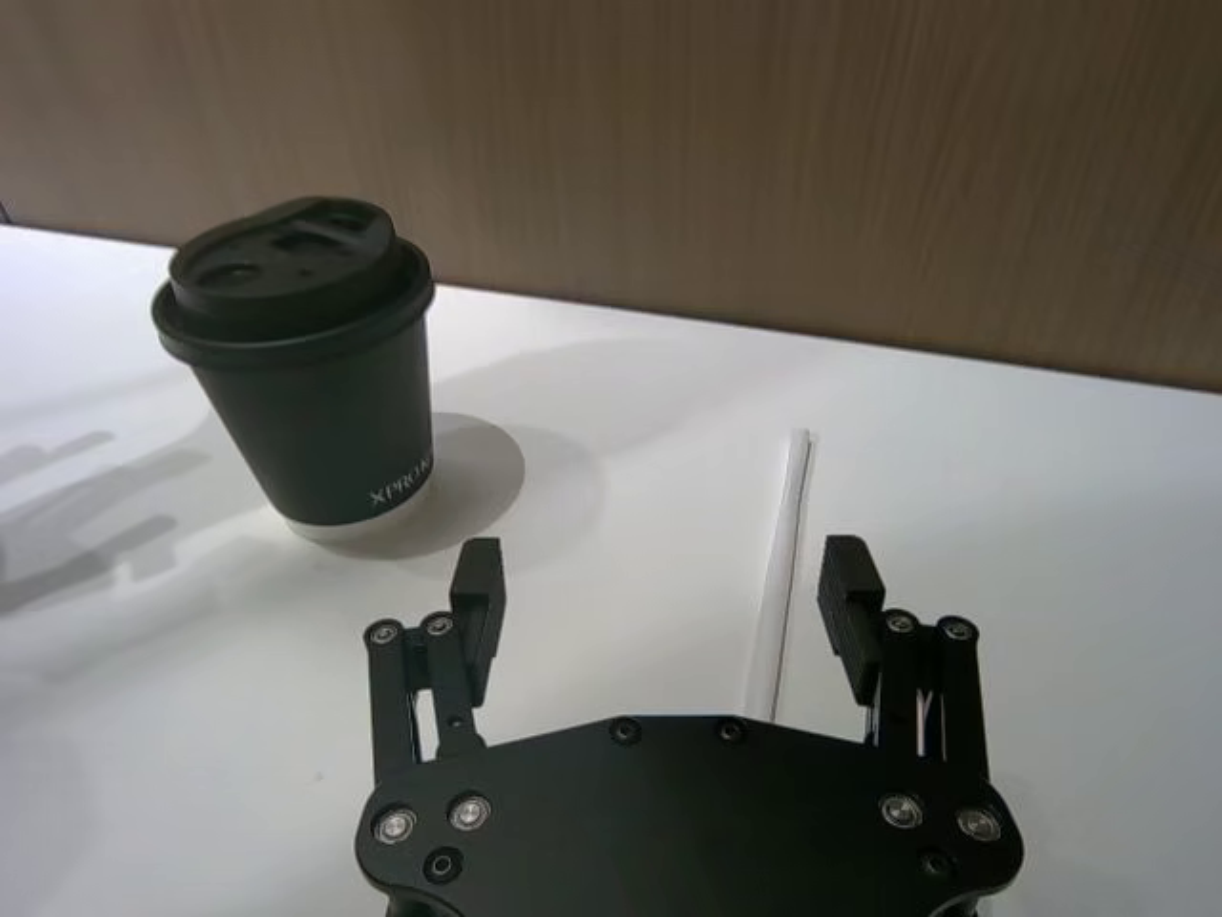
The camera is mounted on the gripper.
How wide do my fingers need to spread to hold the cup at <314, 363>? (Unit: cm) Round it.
My estimate is 8 cm.
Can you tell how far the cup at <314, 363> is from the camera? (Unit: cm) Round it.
I'd say 23 cm.
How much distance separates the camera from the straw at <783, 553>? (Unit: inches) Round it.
Depth: 11 in.
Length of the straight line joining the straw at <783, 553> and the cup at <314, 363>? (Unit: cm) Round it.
~18 cm
